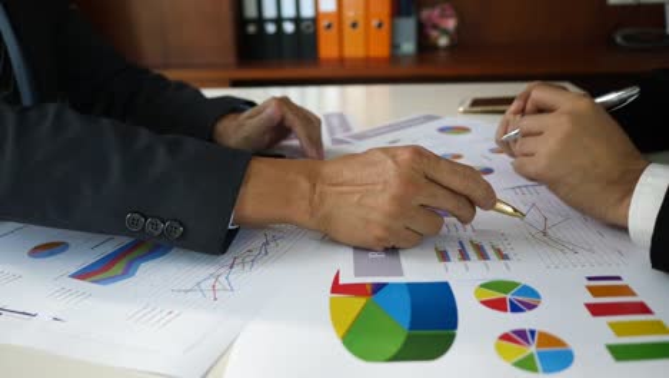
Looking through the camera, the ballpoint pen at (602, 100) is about seven hundred ninety-seven millimetres away.
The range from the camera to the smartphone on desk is one thousand two millimetres.
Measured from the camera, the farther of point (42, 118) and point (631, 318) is point (42, 118).
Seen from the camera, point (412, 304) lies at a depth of five hundred fifty-five millimetres.
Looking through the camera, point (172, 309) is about five hundred fifty-seven millimetres away.
